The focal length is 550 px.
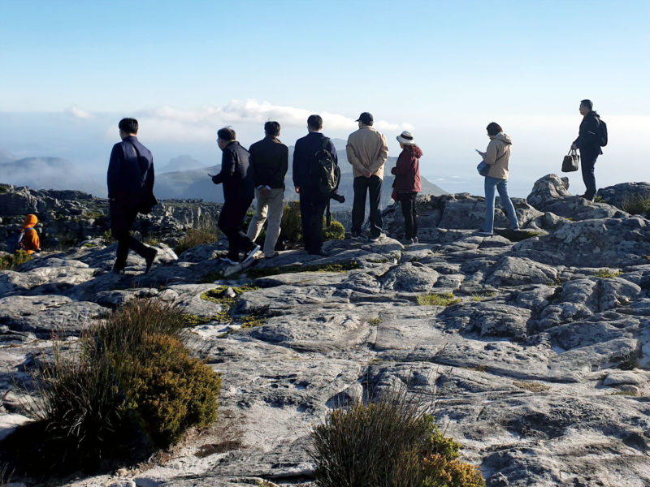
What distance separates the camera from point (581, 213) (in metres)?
16.9

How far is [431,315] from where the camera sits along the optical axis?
27.8 ft

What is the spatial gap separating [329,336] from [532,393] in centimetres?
287

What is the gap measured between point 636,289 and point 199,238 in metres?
10.6

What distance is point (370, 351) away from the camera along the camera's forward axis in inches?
281

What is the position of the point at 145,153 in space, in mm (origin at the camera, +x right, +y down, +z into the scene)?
(-3309, -1658, 10172)

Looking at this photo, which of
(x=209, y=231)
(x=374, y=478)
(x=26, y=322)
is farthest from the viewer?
(x=209, y=231)

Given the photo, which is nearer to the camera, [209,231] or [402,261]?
[402,261]

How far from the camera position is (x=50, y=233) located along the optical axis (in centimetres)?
4019

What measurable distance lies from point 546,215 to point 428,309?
8.66 meters

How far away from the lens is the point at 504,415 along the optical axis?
514 cm

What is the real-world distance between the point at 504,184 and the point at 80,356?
34.7 ft

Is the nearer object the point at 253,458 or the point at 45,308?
the point at 253,458

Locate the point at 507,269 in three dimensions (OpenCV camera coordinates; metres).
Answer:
(3.37, 0.47, 10.18)

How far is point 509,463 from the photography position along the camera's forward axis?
4316 mm

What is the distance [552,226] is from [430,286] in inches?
279

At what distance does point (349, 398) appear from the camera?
567cm

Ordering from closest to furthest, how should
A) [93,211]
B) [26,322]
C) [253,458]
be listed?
[253,458], [26,322], [93,211]

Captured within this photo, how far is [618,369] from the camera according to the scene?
631 centimetres

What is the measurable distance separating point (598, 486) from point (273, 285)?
22.8ft

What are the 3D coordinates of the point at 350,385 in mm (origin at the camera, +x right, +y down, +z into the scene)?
(276, 1539, 5945)

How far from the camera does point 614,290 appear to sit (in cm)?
840
